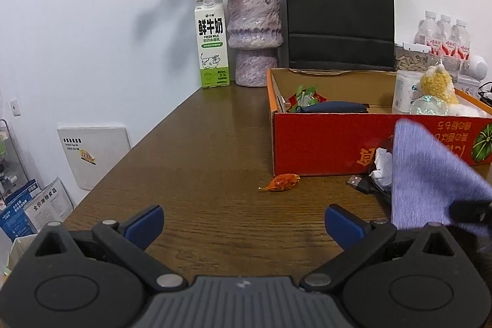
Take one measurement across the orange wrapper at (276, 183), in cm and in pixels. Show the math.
True span ≈ 4.2 cm
Opposite edges: (259, 188), (299, 178)
Span in the image = √((299 - 259)² + (188 - 178)²) = 41 px
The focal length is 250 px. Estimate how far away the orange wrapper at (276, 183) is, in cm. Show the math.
Distance = focal length × true span / span in the image = 250 × 4.2 / 41 = 25.6 cm
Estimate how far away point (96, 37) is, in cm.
72.5
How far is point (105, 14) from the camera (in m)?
0.68
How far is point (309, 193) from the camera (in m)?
0.24
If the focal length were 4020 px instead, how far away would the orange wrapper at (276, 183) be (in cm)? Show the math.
Distance = focal length × true span / span in the image = 4020 × 4.2 / 41 = 411.8 cm
